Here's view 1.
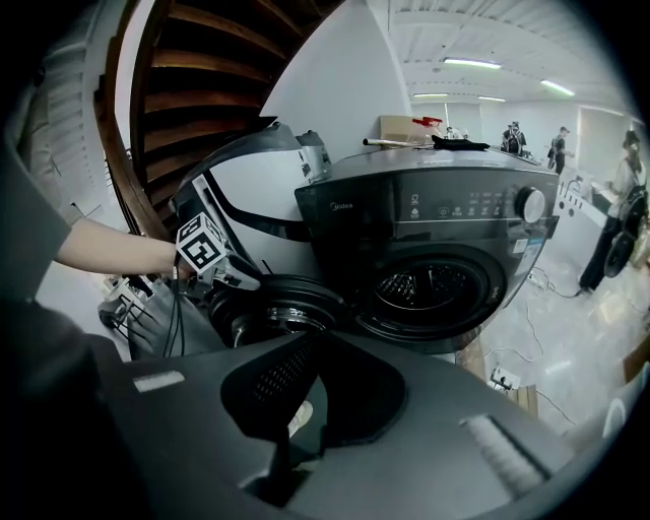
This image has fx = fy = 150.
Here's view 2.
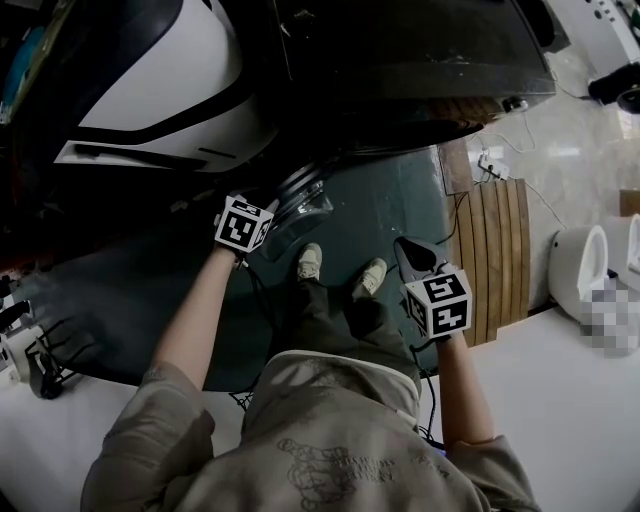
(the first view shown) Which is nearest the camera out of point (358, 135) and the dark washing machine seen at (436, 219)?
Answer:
The dark washing machine seen at (436, 219) is nearer the lens.
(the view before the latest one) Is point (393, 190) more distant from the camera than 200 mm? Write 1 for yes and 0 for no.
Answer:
1
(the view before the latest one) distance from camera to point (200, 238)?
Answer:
Maybe 213 mm.
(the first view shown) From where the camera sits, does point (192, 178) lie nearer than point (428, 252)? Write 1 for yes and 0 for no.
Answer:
0
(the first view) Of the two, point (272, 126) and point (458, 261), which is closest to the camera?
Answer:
That's point (458, 261).
